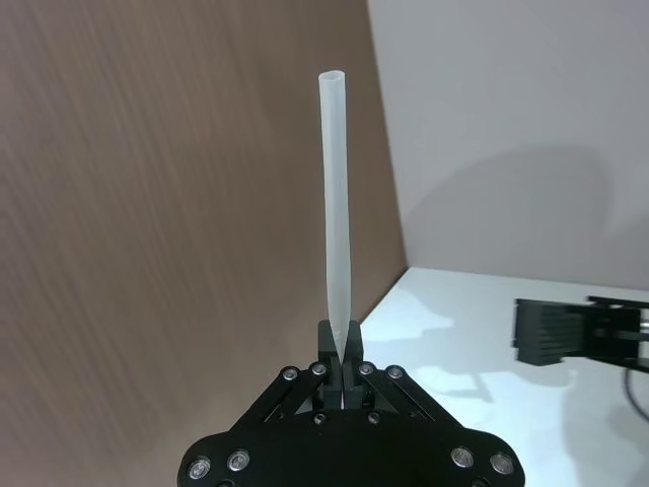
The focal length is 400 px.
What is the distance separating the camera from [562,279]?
681 mm

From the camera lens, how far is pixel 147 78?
357 millimetres

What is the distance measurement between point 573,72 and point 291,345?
0.532m

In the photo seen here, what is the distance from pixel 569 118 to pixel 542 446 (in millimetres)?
437

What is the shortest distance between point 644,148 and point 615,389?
0.316 m

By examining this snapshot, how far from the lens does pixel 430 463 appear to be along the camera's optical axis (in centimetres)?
11.8

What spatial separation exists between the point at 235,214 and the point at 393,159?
1.293 feet

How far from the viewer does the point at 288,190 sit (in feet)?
1.716

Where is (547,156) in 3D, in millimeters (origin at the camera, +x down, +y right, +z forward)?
(-135, 341, 605)

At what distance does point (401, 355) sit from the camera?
0.597 metres

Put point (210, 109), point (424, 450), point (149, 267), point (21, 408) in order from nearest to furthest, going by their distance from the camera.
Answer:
point (424, 450) → point (21, 408) → point (149, 267) → point (210, 109)

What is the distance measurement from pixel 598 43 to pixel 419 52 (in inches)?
9.57

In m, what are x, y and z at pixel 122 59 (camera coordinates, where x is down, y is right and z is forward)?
(-0.159, -0.172, 0.338)

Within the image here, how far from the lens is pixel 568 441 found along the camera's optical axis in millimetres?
417

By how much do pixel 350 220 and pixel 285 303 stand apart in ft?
0.621

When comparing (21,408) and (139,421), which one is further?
(139,421)

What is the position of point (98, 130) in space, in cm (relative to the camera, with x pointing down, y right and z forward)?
(-9.5, -18.5, 32.6)

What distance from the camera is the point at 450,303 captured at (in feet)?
2.281

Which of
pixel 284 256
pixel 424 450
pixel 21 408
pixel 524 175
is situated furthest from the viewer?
pixel 524 175

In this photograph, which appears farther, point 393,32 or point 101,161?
point 393,32

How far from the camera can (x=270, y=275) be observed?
505 mm

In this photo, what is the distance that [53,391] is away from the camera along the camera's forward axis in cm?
31.1

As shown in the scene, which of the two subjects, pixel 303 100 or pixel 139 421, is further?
pixel 303 100
